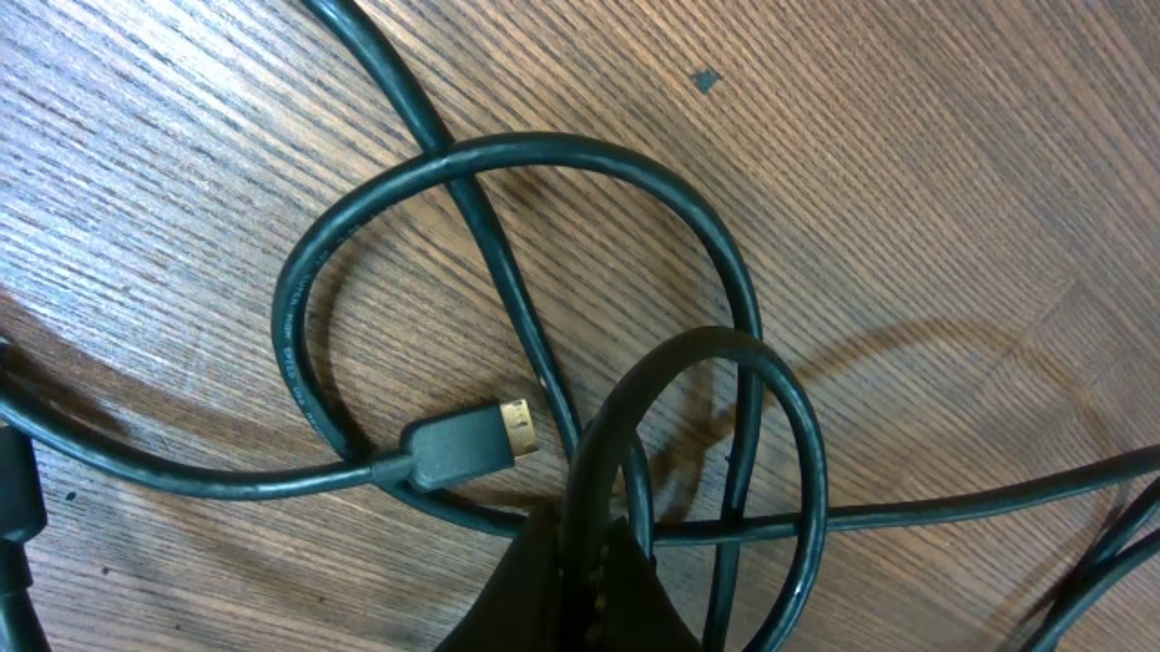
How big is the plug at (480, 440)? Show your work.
Physical size ≈ 2.6 cm
Edges: (412, 459), (533, 427)
Size in pixels = √((533 − 412)² + (459 − 427)²) = 125 px
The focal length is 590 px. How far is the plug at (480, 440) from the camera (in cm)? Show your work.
Distance = focal length × physical size / size in pixels = 590 × 2.6 / 125 = 12.3 cm
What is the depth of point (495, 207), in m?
0.12
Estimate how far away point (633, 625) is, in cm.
5.9
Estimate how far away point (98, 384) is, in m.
0.11
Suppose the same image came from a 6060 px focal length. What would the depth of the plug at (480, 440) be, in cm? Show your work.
Distance = focal length × physical size / size in pixels = 6060 × 2.6 / 125 = 126.0 cm
